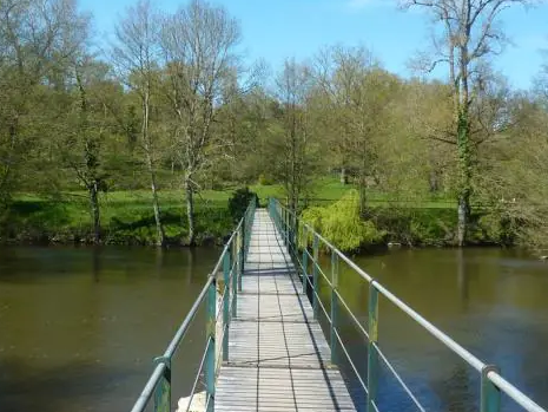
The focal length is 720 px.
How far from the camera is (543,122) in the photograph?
24.1 meters

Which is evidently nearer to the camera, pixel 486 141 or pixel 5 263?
pixel 5 263

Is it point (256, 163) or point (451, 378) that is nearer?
point (451, 378)

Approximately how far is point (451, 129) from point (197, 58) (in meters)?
12.2

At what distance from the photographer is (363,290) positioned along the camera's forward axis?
21.8 meters

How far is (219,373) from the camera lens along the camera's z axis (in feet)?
23.6

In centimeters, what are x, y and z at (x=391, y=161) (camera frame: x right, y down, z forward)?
(538, -207, 3368)

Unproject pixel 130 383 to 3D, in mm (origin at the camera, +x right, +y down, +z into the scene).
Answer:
(-2345, 2882, 11634)

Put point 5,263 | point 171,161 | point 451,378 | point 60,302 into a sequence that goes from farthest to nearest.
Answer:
point 171,161, point 5,263, point 60,302, point 451,378

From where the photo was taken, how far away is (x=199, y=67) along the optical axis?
104ft

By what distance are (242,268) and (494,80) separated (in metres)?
23.5

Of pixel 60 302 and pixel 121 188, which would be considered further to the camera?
pixel 121 188

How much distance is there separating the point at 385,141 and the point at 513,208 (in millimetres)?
6951

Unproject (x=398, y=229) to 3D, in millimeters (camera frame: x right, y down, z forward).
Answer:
(5678, 1064, 33720)

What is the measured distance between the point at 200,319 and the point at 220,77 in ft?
56.9

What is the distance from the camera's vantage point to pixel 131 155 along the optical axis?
31.8 metres

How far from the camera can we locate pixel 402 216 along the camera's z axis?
33781 millimetres

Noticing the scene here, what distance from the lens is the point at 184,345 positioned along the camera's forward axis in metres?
14.0

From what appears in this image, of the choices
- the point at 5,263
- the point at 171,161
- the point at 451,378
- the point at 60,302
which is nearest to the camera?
the point at 451,378

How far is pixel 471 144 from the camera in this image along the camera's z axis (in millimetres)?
33703

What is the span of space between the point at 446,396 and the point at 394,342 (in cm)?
322

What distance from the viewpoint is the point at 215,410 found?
6.01 meters

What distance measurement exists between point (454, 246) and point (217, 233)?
1064cm
